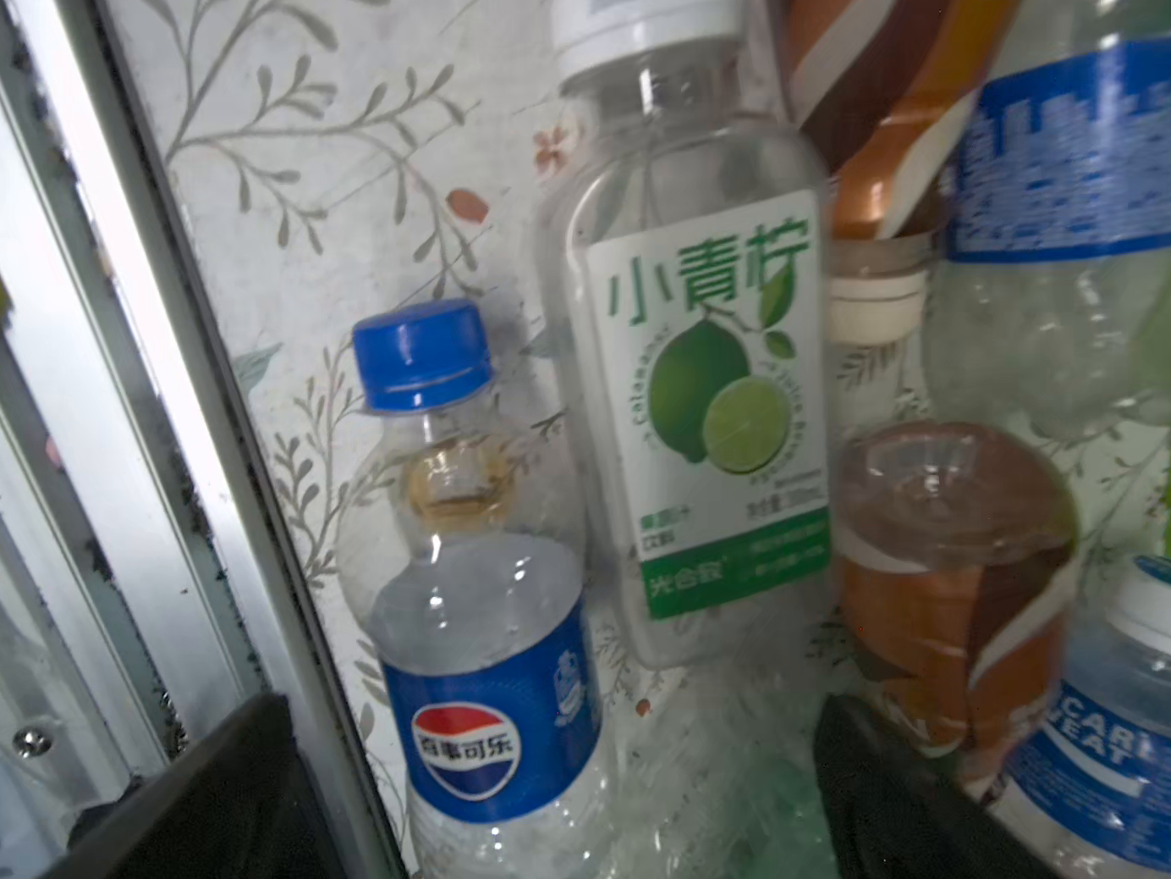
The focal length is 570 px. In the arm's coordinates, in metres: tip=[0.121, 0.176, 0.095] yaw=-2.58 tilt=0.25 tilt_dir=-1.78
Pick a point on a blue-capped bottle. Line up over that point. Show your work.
Blue-capped bottle: pixel (477, 610)
Where the gripper would land: (523, 587)
Gap right in the image ≈ -0.010 m
Gap up in the image ≈ -0.003 m
Image right, in the arm's axes = (cos(yaw), sin(yaw)) = (cos(-2.58), sin(-2.58)) = (-0.846, -0.533)
Image up, in the arm's axes = (-sin(yaw), cos(yaw)) = (0.533, -0.846)
Move = gap right × image right + gap up × image up = -0.010 × (-0.846, -0.533) + (-0.003) × (0.533, -0.846) = (0.007, 0.008) m
Target = tip + move = (0.121, 0.176) + (0.007, 0.008) = (0.128, 0.184) m
Distance to move = √(0.007² + 0.008²) = 0.011 m
Lined up before moving (within 0.02 m)? 0.011 < 0.02, so yes
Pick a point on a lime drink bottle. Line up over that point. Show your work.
Lime drink bottle: pixel (714, 398)
Where the gripper would land: (523, 587)
Gap right in the image ≈ 0.046 m
Gap up in the image ≈ 0.039 m
Image right, in the arm's axes = (cos(yaw), sin(yaw)) = (cos(-2.58), sin(-2.58)) = (-0.846, -0.533)
Image up, in the arm's axes = (-sin(yaw), cos(yaw)) = (0.533, -0.846)
Move = gap right × image right + gap up × image up = 0.046 × (-0.846, -0.533) + 0.039 × (0.533, -0.846) = (-0.018, -0.058) m
Target = tip + move = (0.121, 0.176) + (-0.018, -0.058) = (0.103, 0.118) m
Distance to move = √((-0.018)² + (-0.058)²) = 0.061 m
Lined up before moving (within 0.02 m)? 0.061 ≥ 0.02, so no
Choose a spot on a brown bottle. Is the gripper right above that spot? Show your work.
Brown bottle: pixel (953, 576)
Where the gripper would land: (523, 587)
Gap right in the image ≈ 0.106 m
Gap up in the image ≈ -0.003 m
Image right, in the arm's axes = (cos(yaw), sin(yaw)) = (cos(-2.58), sin(-2.58)) = (-0.846, -0.533)
Image up, in the arm's axes = (-sin(yaw), cos(yaw)) = (0.533, -0.846)
Move = gap right × image right + gap up × image up = 0.106 × (-0.846, -0.533) + (-0.003) × (0.533, -0.846) = (-0.091, -0.054) m
Target = tip + move = (0.121, 0.176) + (-0.091, -0.054) = (0.030, 0.122) m
Distance to move = √((-0.091)² + (-0.054)²) = 0.106 m
Lined up (within 0.02 m)? 0.106 ≥ 0.02, so no
